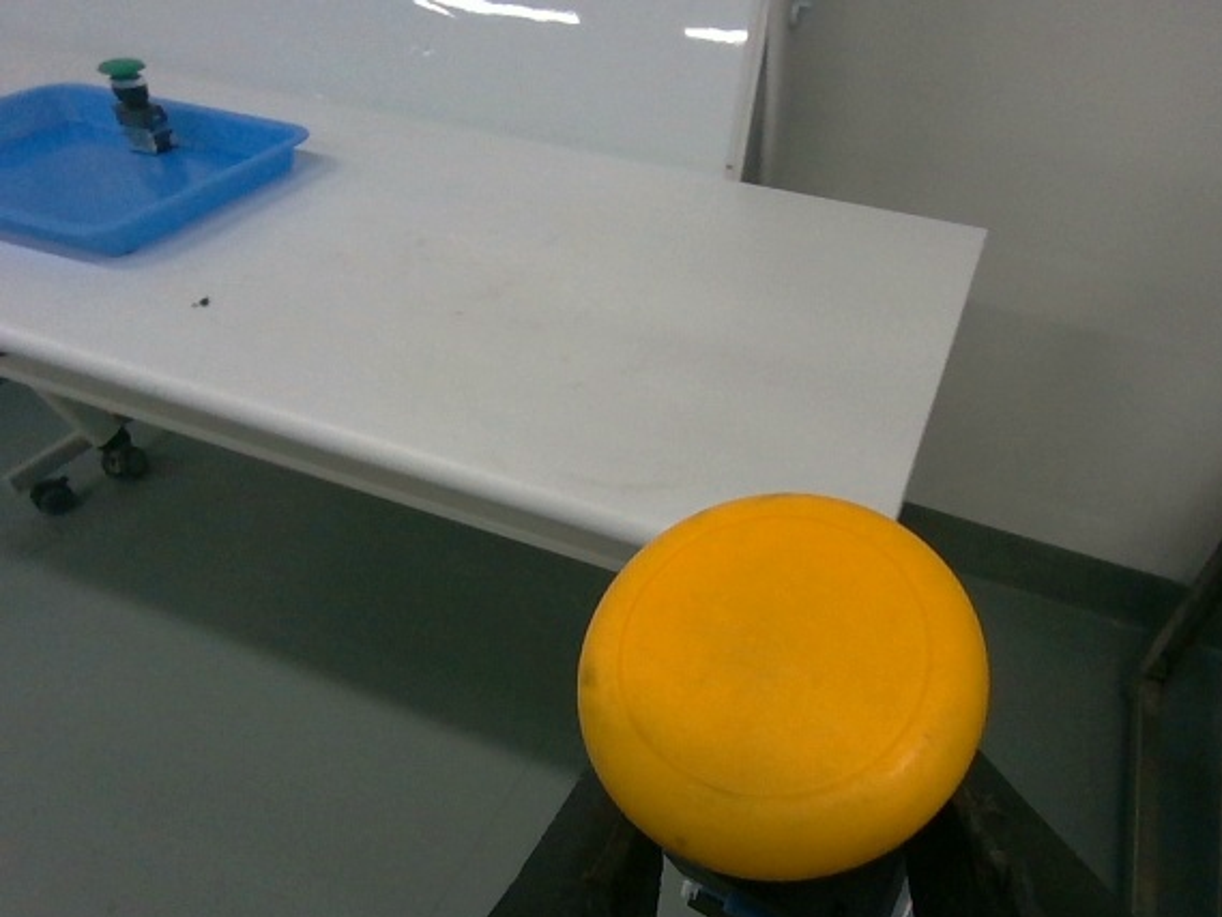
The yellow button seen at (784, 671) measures 4 cm across.
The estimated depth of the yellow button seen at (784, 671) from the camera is 7 cm.
